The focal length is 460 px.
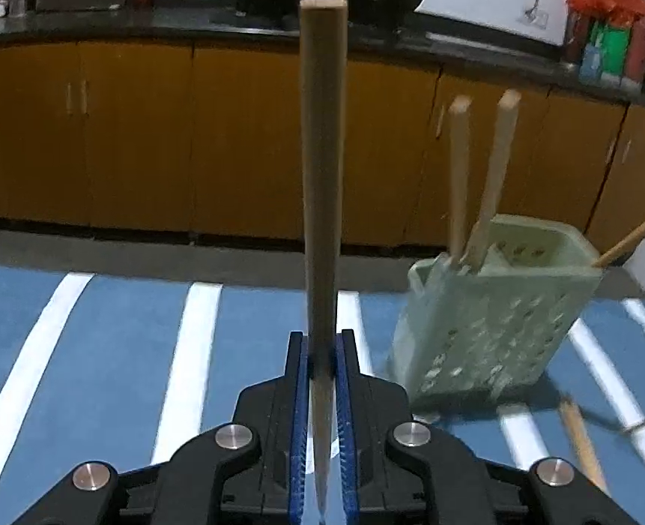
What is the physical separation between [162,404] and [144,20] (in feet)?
4.531

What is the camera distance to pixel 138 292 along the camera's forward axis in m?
0.416

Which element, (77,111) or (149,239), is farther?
(149,239)

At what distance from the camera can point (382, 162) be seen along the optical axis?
1499mm

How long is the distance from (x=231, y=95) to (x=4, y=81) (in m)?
0.806

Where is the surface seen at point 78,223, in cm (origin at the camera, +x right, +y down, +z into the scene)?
(-89.9, -12.9, 153.1)

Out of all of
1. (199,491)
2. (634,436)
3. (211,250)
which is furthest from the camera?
(211,250)

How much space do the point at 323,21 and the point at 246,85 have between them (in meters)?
1.372

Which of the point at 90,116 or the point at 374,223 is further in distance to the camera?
the point at 374,223

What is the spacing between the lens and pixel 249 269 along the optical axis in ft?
5.146

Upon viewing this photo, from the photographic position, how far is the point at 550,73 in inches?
55.70

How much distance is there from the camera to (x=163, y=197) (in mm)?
1504

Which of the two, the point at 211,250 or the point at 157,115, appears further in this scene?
the point at 211,250

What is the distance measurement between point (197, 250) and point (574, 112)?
146.2 cm

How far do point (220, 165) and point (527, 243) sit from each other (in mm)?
1266

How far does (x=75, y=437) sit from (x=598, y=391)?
0.455 meters

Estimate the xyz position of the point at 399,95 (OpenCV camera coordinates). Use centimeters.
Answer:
(24.4, -52.1, 137.3)

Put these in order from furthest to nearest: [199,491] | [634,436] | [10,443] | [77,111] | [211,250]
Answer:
[211,250]
[77,111]
[634,436]
[10,443]
[199,491]

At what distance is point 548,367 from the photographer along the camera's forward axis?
0.408 m

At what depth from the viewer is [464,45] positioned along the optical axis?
1.560m

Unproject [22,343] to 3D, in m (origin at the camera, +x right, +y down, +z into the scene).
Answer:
(-0.257, 0.075, 0.333)

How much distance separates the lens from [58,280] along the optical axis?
40.8 cm

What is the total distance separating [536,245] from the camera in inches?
13.09
